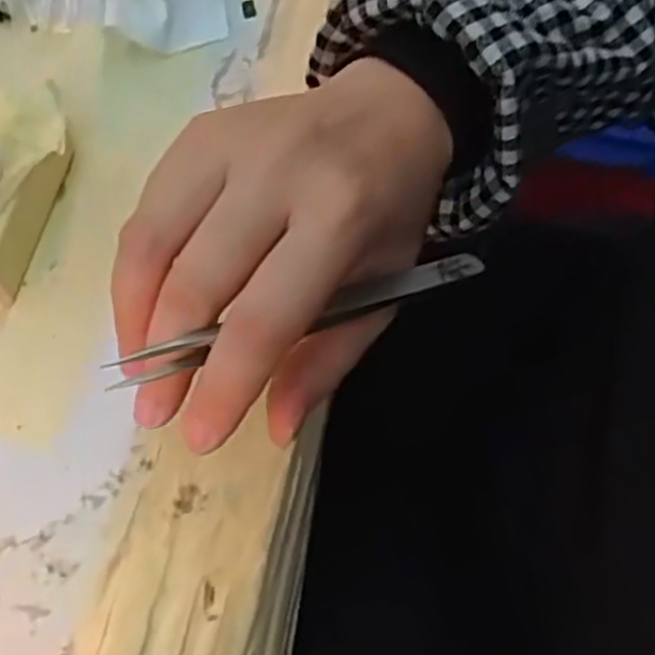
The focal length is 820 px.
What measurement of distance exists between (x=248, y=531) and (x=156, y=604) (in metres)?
0.042

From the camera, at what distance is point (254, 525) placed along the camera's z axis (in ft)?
0.960

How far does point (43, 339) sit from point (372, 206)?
6.15 inches

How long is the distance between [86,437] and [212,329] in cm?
10.3

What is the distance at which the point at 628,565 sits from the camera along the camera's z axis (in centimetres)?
45.9

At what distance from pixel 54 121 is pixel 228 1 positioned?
11.7 centimetres

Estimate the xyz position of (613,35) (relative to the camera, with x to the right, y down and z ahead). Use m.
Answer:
(0.104, -0.107, 0.327)

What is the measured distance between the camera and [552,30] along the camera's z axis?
0.318m

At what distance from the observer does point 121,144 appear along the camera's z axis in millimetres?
352

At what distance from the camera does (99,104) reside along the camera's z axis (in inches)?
14.02

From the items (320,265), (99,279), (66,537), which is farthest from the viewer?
(99,279)

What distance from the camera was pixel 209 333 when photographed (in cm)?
22.6

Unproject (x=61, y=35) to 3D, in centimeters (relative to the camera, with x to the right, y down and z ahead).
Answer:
(-12.0, -13.1, 36.9)

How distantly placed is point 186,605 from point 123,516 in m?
0.040

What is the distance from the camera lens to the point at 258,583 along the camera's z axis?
28.5 cm

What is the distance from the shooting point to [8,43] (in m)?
0.364

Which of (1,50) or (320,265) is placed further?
(1,50)

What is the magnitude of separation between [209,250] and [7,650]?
16.3 cm

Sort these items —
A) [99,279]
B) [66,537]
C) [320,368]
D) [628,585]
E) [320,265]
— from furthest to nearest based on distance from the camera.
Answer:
[628,585]
[99,279]
[66,537]
[320,368]
[320,265]

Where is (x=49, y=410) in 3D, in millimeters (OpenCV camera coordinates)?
(-107, 32, 304)

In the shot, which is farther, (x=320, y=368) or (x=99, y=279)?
(x=99, y=279)

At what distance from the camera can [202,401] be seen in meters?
0.230

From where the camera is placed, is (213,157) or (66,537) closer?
(213,157)
